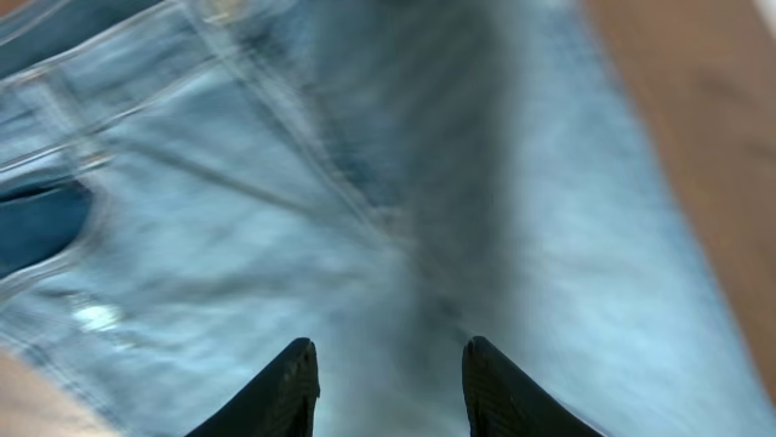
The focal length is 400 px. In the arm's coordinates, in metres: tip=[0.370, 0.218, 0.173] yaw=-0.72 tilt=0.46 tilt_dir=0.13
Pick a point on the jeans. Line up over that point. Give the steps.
Jeans: pixel (352, 174)
Spot straight below the gripper: (305, 236)
Error right in the picture ≈ 0.033 m
Error up in the picture ≈ 0.043 m
Picture right, in the arm's axes = (cos(yaw), sin(yaw)) = (cos(-0.72), sin(-0.72)) = (0.752, -0.659)
Picture up, in the arm's axes = (-sin(yaw), cos(yaw)) = (0.659, 0.752)
Move = error right * picture right + error up * picture up = 0.033 * (0.752, -0.659) + 0.043 * (0.659, 0.752) = (0.053, 0.011) m
Goal = tip + move = (0.370, 0.218) + (0.053, 0.011) = (0.423, 0.229) m
Length of the move = sqrt(0.053^2 + 0.011^2) = 0.054 m
Lined up already (within 0.02 m)? 0.054 >= 0.02, so no
